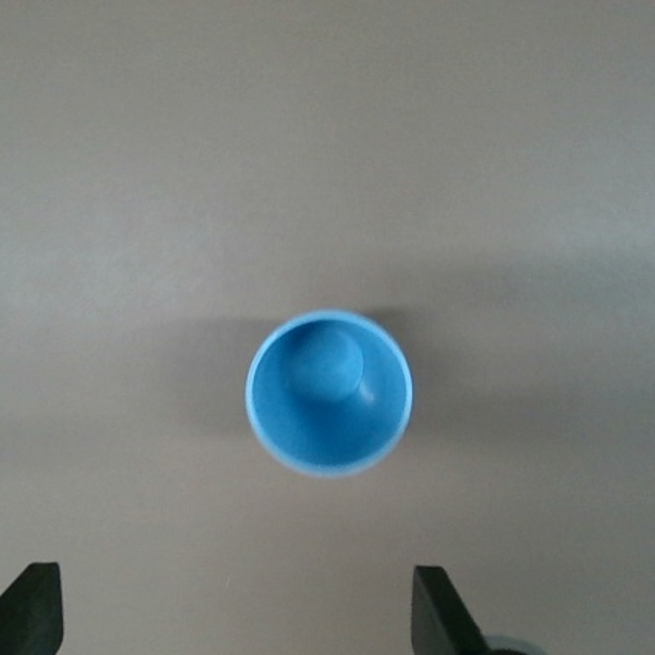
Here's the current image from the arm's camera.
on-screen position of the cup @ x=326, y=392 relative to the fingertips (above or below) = above
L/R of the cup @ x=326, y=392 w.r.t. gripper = right
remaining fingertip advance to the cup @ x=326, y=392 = 9.3 in
